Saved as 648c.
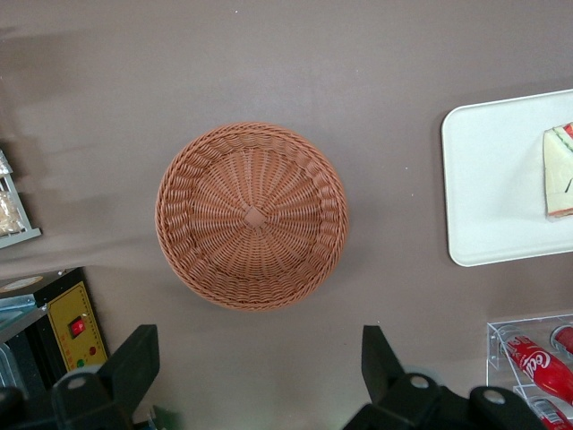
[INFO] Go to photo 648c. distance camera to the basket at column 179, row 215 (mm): 553
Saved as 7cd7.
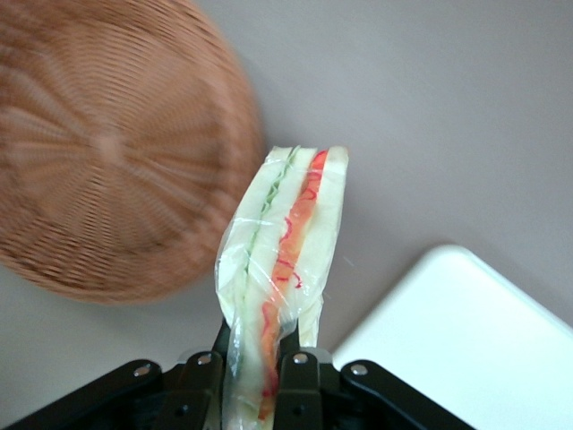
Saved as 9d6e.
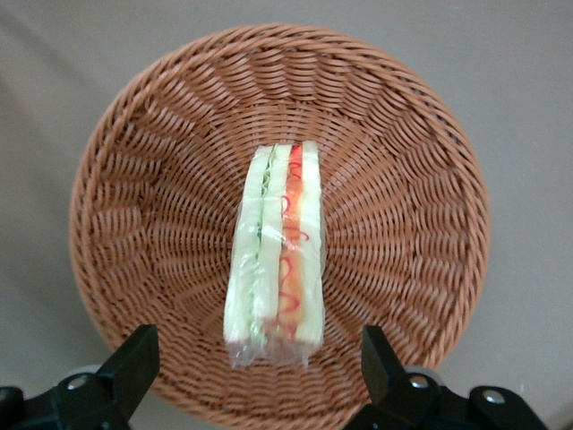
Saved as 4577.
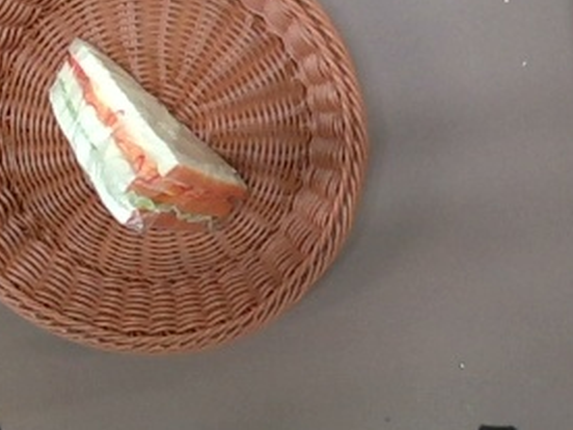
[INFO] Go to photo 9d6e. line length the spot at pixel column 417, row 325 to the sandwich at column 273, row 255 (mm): 145
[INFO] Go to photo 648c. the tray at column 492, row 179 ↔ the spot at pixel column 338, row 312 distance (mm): 342
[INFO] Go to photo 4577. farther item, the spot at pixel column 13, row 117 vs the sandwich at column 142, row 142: spot at pixel column 13, row 117
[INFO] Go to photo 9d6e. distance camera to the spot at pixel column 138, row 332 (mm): 138
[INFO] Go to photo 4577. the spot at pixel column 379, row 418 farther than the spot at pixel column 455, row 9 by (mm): 93
